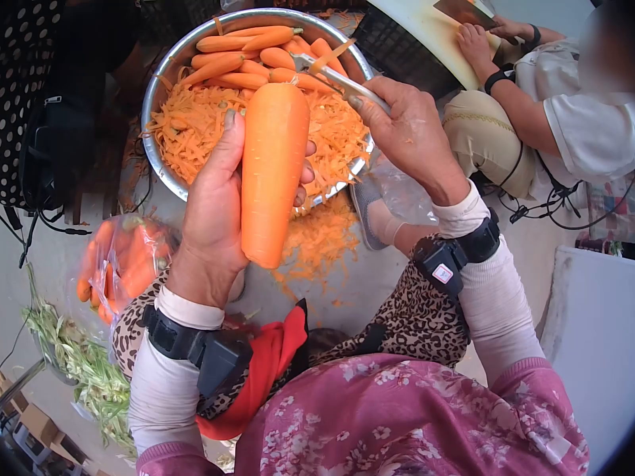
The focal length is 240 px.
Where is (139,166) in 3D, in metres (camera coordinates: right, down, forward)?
(-0.496, -0.197, 0.528)

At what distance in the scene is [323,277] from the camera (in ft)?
2.229

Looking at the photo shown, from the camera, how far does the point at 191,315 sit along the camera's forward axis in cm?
16.6

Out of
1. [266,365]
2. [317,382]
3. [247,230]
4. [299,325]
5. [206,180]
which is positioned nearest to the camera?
[206,180]

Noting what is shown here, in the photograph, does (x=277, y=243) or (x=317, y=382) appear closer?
(x=277, y=243)

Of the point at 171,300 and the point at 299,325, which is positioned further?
the point at 299,325

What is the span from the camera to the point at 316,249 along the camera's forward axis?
659 mm

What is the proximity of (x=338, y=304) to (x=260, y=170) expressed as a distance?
0.595 meters

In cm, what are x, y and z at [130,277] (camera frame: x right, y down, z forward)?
(-37.9, 8.4, 38.3)

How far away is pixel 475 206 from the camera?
0.608ft

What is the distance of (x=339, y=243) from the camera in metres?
0.679

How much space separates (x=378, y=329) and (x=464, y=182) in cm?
32.3

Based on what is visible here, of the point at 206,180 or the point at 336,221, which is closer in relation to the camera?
the point at 206,180

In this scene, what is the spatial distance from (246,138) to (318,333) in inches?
23.97

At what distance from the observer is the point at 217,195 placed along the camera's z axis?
14.6cm

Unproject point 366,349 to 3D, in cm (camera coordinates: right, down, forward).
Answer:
(8.7, 19.6, 39.2)

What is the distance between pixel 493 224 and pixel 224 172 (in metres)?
0.240

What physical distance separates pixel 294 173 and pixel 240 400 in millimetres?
300

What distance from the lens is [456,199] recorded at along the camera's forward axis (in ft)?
0.610

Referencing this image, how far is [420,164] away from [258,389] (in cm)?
33.6

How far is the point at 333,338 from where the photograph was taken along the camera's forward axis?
63.6 centimetres

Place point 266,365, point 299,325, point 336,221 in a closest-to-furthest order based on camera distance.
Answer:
point 266,365, point 299,325, point 336,221

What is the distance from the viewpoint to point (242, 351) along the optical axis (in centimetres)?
16.5
